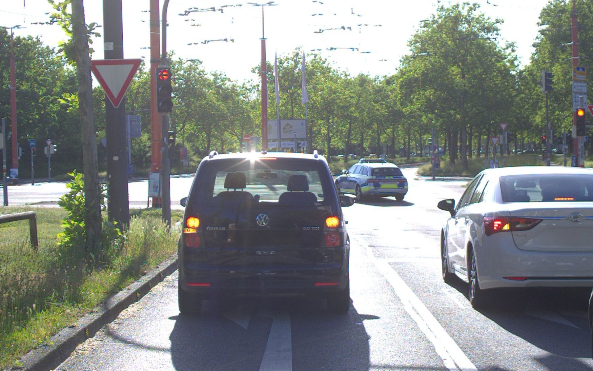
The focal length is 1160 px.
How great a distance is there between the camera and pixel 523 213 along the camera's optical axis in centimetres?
1132

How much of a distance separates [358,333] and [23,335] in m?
3.28

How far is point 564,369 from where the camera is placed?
8.66 m

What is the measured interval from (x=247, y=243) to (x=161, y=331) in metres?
1.18

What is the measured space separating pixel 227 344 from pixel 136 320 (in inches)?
70.3

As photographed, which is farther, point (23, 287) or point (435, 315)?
point (435, 315)

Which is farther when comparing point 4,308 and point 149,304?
point 149,304

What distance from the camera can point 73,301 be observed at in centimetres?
1109

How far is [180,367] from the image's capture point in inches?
343

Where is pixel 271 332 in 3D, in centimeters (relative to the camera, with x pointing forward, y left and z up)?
(1052, 23, -132)

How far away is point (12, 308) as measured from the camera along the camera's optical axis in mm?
10041

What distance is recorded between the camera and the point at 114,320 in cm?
1068

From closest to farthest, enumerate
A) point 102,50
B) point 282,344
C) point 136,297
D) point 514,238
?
point 282,344 < point 514,238 < point 136,297 < point 102,50

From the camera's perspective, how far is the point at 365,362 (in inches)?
351

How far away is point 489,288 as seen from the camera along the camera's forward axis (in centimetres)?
1167

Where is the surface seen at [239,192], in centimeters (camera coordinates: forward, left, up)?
(1115, 55, -7)

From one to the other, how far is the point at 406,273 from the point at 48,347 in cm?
795

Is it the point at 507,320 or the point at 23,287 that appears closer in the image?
the point at 23,287

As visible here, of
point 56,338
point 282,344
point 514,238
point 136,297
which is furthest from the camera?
point 136,297

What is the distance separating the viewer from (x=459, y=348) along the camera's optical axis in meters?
9.67

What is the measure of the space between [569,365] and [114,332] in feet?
13.1

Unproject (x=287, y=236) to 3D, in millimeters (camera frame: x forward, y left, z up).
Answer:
(11120, 87, -481)

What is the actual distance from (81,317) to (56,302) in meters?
0.44
